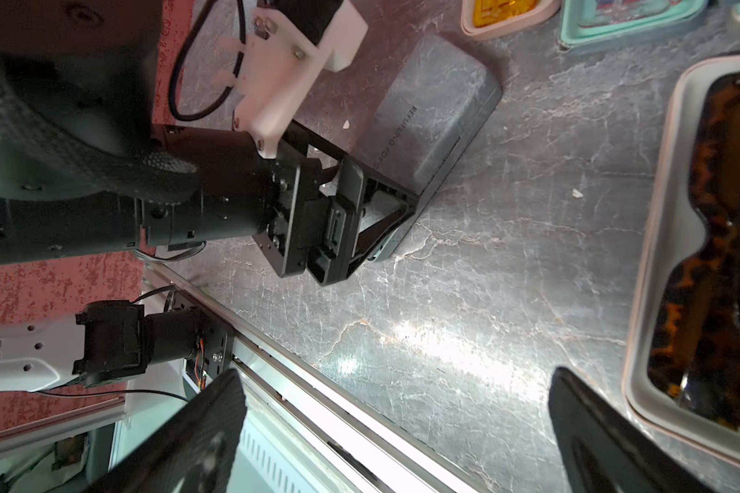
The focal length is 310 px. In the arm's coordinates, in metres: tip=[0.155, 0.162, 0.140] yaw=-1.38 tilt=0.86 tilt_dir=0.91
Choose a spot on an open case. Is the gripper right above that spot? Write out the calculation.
Open case: at (664, 248)
Where the gripper would land: (523, 323)
Offset right in the image ≈ 0.073 m
Offset up in the image ≈ 0.044 m
Image right, in the arm's axes = (cos(yaw), sin(yaw)) = (cos(-1.38), sin(-1.38)) = (0.190, -0.982)
Image up, in the arm's axes = (-sin(yaw), cos(yaw)) = (0.982, 0.190)
Move = offset right × image right + offset up × image up = 0.073 × (0.190, -0.982) + 0.044 × (0.982, 0.190) = (0.057, -0.063) m
New position = tip + move = (0.155, 0.162) + (0.057, -0.063) = (0.212, 0.099) m
Distance to move = √(0.057² + (-0.063)²) = 0.085 m
Lined up (within 0.02 m)? 0.085 ≥ 0.02, so no
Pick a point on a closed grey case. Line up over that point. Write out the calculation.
Closed grey case: at (436, 109)
Where the gripper would land: (523, 323)
Offset right in the image ≈ -0.041 m
Offset up in the image ≈ 0.134 m
Image right, in the arm's axes = (cos(yaw), sin(yaw)) = (cos(-1.38), sin(-1.38)) = (0.190, -0.982)
Image up, in the arm's axes = (-sin(yaw), cos(yaw)) = (0.982, 0.190)
Move = offset right × image right + offset up × image up = -0.041 × (0.190, -0.982) + 0.134 × (0.982, 0.190) = (0.124, 0.066) m
New position = tip + move = (0.155, 0.162) + (0.124, 0.066) = (0.279, 0.228) m
Distance to move = √(0.124² + 0.066²) = 0.140 m
Lined up before the move (within 0.02 m)? 0.140 ≥ 0.02, so no
